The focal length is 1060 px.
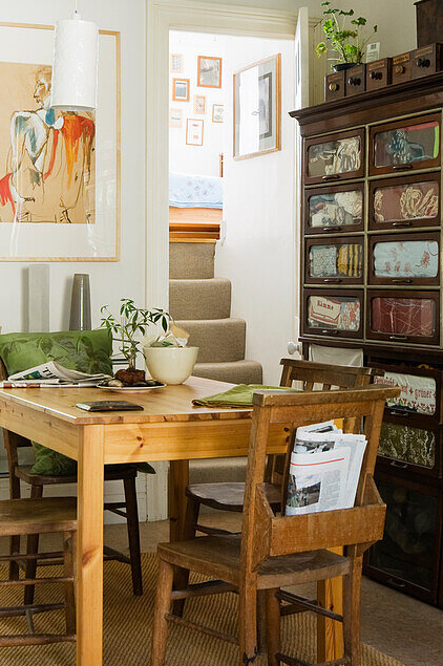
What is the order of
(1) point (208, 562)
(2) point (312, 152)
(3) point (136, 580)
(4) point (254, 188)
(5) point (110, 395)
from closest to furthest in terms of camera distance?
1. (1) point (208, 562)
2. (5) point (110, 395)
3. (3) point (136, 580)
4. (2) point (312, 152)
5. (4) point (254, 188)

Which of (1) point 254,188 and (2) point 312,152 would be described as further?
(1) point 254,188

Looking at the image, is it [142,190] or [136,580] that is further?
[142,190]

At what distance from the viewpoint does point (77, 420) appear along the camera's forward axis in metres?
2.86

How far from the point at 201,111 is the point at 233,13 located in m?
3.06

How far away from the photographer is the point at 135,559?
13.8 ft

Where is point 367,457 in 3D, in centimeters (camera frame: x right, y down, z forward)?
(38, 32, 276)

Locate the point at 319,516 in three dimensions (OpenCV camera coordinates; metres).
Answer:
(0.24, 0.45, 2.65)

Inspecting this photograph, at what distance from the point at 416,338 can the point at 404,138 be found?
816 mm

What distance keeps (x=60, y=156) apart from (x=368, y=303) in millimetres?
1771

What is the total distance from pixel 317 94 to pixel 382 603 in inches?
111

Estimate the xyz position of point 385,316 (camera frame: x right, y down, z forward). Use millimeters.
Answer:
(679, -69, 4354)

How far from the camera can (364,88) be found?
4.56m

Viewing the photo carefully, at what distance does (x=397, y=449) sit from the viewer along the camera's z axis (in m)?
4.27

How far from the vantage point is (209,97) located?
8.58 m

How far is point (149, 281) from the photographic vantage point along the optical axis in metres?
5.42

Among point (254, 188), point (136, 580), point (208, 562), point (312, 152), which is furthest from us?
point (254, 188)

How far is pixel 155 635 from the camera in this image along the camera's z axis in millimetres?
2854

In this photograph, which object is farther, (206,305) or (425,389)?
(206,305)

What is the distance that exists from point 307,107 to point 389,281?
1.19 metres

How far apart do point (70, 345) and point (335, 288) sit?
119 centimetres

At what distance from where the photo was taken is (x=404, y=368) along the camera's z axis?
4199 millimetres

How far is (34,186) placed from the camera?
518cm
